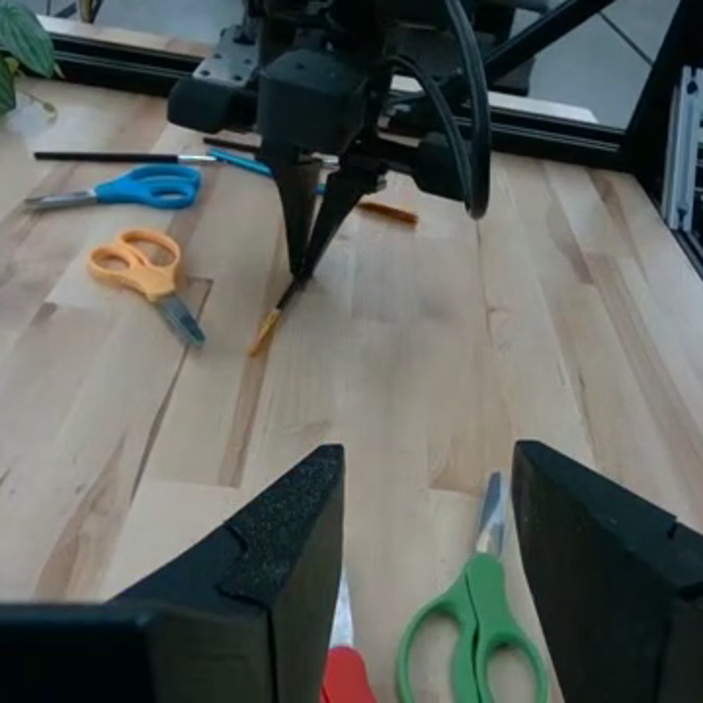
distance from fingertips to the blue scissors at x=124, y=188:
16.1 in
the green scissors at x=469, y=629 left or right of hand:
right
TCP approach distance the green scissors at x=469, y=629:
3.9 in
